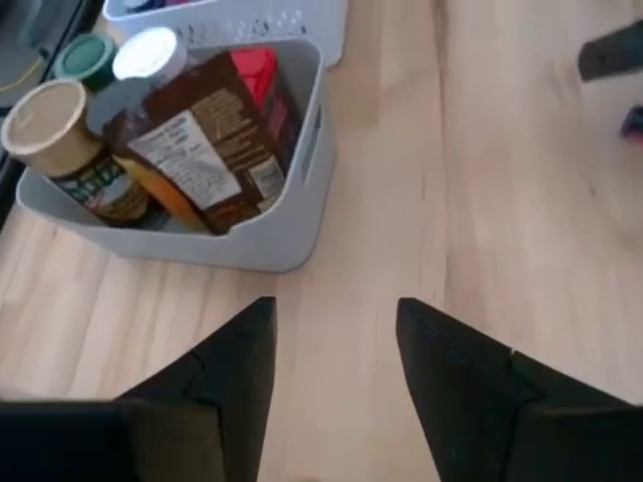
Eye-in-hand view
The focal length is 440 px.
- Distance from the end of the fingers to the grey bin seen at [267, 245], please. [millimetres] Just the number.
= 151
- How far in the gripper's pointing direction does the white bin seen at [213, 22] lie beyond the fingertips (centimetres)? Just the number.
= 27.3
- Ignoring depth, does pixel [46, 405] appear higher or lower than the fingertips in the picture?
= lower
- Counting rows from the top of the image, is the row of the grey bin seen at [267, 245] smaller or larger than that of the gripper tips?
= smaller
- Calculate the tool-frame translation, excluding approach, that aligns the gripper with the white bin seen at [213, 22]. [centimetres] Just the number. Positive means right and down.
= (-7.7, -10.3)
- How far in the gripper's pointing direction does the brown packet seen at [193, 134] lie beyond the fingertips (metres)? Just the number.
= 0.151
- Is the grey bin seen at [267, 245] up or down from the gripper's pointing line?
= down
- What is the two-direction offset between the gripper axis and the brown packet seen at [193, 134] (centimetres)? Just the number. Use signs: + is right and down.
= (-7.0, -3.1)
